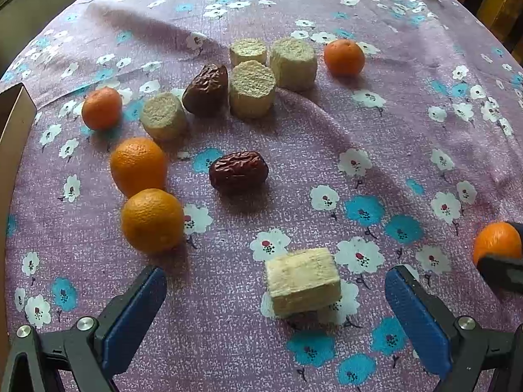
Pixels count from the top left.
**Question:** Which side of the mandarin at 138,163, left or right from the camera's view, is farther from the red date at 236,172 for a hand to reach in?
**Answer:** Left

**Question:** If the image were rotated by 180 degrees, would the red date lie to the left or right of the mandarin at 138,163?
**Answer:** Left

